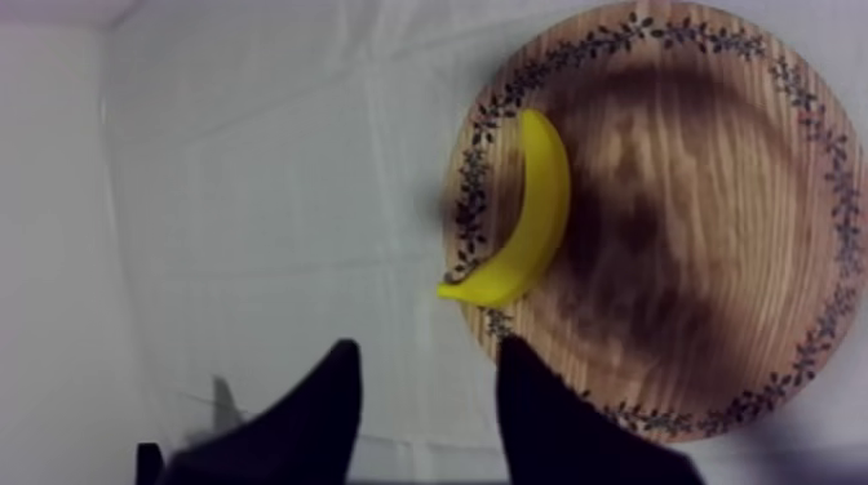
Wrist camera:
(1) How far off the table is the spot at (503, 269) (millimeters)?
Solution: It's 37 millimetres up.
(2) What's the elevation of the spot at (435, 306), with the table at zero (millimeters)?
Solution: It's 0 millimetres up.
